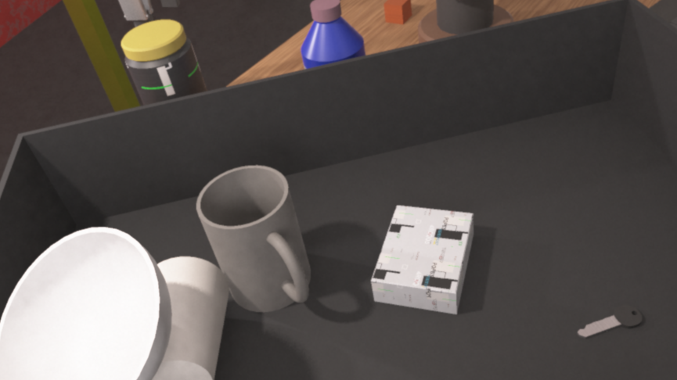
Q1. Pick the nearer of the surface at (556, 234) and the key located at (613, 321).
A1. key located at (613, 321)

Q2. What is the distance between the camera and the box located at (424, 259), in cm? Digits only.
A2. 50.4

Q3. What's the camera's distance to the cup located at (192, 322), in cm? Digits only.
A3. 44.1

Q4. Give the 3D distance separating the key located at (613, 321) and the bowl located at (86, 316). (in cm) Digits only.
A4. 39.1

